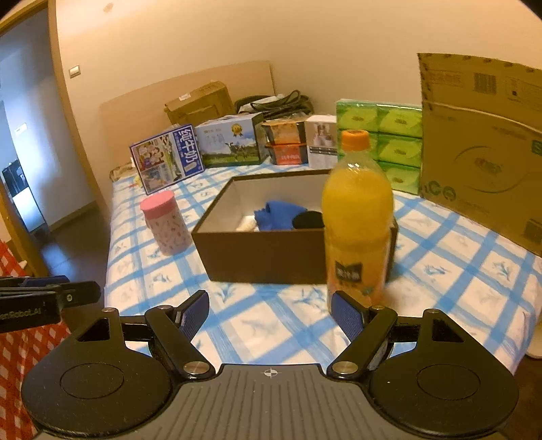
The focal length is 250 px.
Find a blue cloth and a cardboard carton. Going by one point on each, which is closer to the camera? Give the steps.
Blue cloth: pixel (277, 216), depth ≈ 54.0 cm
Cardboard carton: pixel (480, 158), depth ≈ 40.3 cm
Compare the depths: 40.3 < 54.0
Closer: cardboard carton
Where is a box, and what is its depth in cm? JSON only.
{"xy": [168, 158], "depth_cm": 95.9}
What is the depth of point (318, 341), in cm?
34.6
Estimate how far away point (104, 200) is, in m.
1.587
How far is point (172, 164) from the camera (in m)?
0.979
